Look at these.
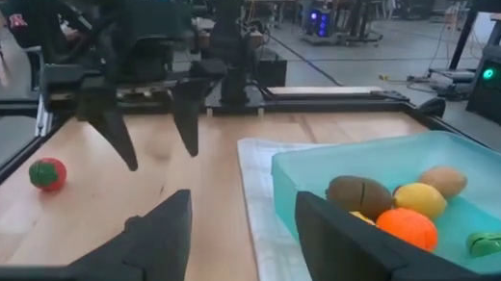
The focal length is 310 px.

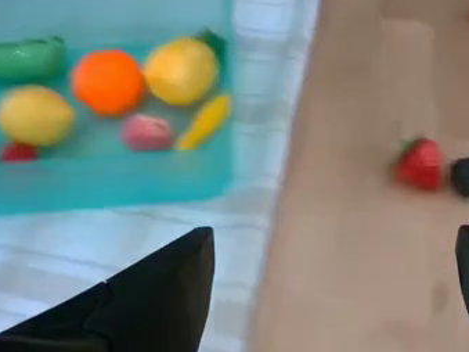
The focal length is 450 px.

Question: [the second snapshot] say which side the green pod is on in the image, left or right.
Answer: Left.

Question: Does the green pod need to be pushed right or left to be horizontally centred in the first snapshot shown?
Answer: Left.

